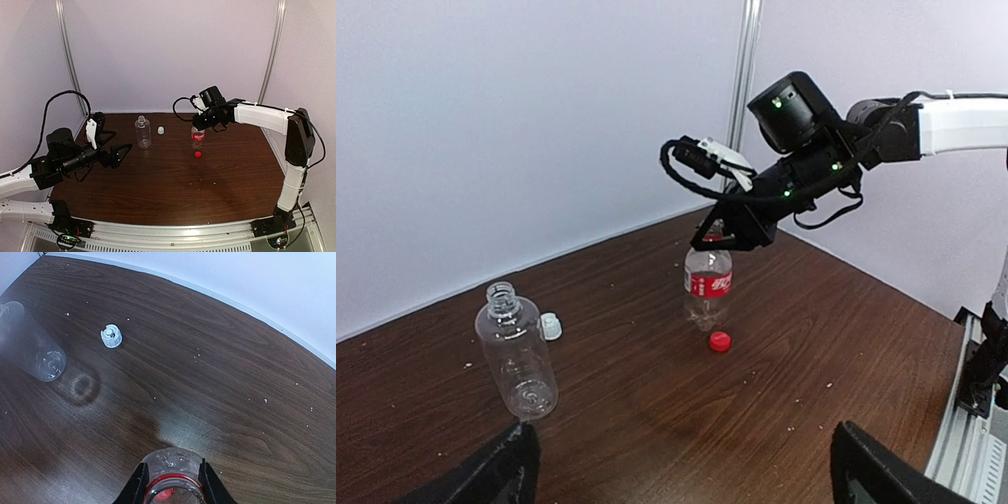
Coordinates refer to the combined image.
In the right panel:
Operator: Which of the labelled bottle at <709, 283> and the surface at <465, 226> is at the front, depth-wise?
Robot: labelled bottle at <709, 283>
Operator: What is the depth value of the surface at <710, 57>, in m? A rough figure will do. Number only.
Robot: 0.75
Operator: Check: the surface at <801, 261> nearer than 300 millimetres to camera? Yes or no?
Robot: No
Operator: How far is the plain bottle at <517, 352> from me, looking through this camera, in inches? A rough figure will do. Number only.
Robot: 12
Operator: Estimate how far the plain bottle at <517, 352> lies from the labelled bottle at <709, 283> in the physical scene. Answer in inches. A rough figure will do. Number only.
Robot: 10
